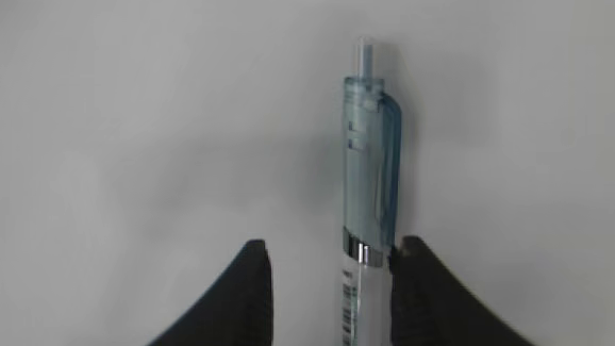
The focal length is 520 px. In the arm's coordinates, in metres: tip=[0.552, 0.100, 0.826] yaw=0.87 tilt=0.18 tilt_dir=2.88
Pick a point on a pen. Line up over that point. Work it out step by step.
Pen: pixel (366, 185)
Going straight down, the gripper lands at: (335, 200)
Gap right in the image ≈ 0.009 m
Gap up in the image ≈ 0.009 m
Image right, in the arm's axes = (cos(yaw), sin(yaw)) = (cos(0.87), sin(0.87)) = (0.645, 0.764)
Image up, in the arm's axes = (-sin(yaw), cos(yaw)) = (-0.764, 0.645)
Move = gap right * image right + gap up * image up = 0.009 * (0.645, 0.764) + 0.009 * (-0.764, 0.645) = (-0.001, 0.013) m
New position = tip + move = (0.552, 0.100) + (-0.001, 0.013) = (0.551, 0.113) m
Length of the move = sqrt((-0.001)^2 + 0.013^2) = 0.013 m
Lined up already (within 0.02 m)? 0.013 < 0.02, so yes
